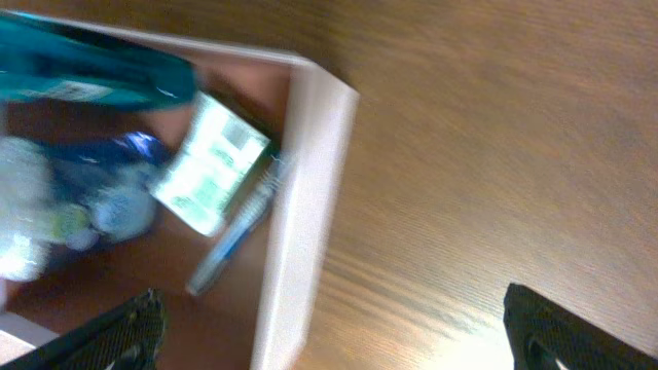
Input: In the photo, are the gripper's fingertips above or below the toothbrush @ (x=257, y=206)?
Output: The gripper's fingertips appear below the toothbrush @ (x=257, y=206) in the photo.
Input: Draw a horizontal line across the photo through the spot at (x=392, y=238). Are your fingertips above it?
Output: No.
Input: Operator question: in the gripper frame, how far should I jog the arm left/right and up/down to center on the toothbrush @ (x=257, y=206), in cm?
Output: You'd move 5.1 cm to the left and 4.4 cm down.
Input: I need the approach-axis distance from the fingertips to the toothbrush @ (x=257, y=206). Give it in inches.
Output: 5.6 in from the fingertips.
